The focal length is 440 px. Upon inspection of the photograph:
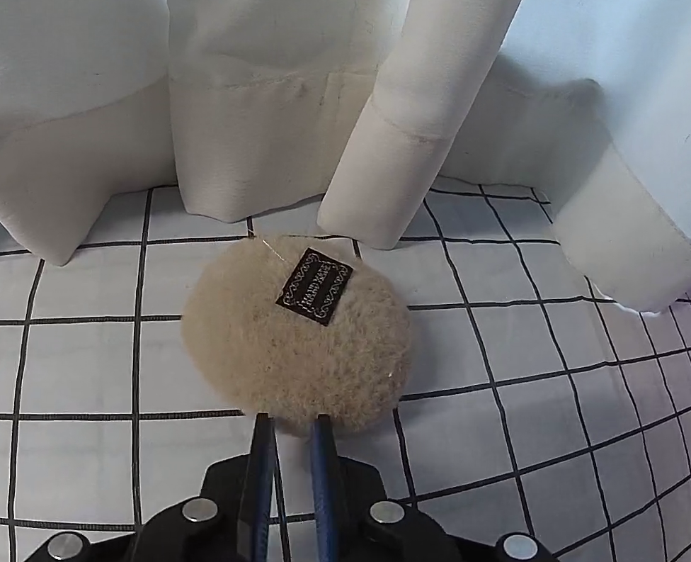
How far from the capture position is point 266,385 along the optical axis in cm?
12.1

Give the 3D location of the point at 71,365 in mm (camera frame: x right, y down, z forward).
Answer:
(-101, 30, 136)

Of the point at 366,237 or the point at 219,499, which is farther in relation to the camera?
the point at 366,237

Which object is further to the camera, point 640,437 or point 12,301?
point 640,437

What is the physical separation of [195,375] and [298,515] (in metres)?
0.062

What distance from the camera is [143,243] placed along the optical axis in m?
0.175

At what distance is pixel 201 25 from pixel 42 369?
0.135 m

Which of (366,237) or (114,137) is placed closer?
(114,137)

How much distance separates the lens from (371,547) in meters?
0.070

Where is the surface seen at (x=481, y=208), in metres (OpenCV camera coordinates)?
(0.080, -0.043, 0.246)

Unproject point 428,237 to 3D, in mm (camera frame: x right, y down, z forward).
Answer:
(42, -22, 219)

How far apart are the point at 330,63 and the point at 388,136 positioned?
0.035m

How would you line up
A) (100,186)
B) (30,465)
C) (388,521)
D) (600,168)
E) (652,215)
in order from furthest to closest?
(600,168) → (652,215) → (100,186) → (30,465) → (388,521)

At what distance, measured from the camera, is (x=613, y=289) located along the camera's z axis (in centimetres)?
22.7

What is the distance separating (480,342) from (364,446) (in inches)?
2.92

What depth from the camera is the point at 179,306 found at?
0.531 ft

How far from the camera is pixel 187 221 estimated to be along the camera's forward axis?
0.188 metres

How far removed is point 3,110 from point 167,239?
0.094 metres

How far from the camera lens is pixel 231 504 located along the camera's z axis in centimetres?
7.7

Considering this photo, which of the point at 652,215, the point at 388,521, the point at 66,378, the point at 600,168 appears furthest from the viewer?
the point at 600,168

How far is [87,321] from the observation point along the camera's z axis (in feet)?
0.483

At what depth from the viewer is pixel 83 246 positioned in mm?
166

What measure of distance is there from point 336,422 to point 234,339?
0.128 feet
